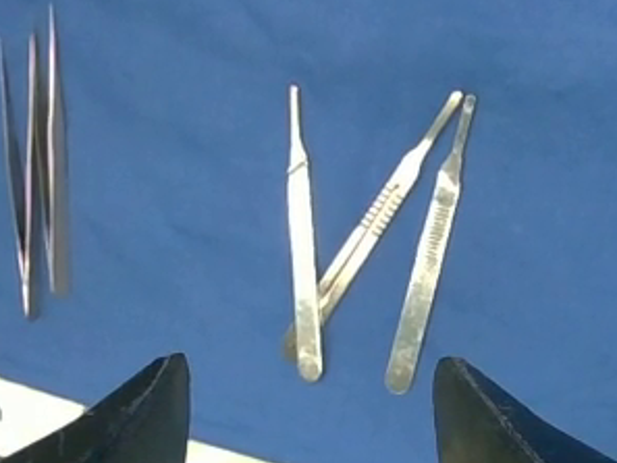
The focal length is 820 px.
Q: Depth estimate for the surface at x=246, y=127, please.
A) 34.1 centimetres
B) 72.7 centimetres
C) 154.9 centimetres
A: A
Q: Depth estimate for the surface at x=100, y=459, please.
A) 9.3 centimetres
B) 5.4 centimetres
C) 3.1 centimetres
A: A
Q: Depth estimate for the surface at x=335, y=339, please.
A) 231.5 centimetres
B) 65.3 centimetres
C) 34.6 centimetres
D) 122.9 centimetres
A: C
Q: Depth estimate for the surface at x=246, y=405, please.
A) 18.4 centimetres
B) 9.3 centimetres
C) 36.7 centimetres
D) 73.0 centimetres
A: C
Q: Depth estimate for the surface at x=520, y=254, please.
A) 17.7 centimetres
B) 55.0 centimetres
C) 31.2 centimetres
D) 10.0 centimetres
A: C
